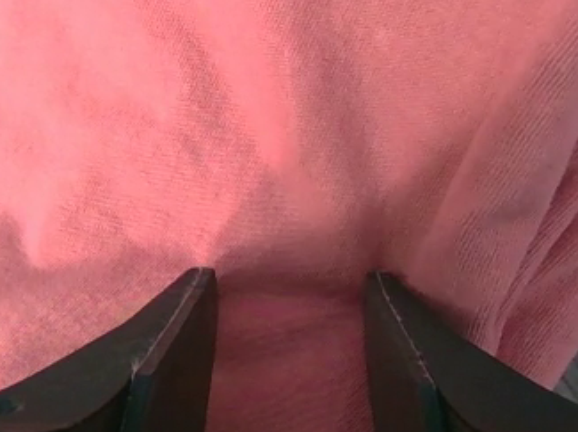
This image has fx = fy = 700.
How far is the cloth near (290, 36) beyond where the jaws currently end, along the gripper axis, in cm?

About 3.1 cm.

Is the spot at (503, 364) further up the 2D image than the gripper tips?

No.

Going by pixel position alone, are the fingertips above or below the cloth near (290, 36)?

Below.

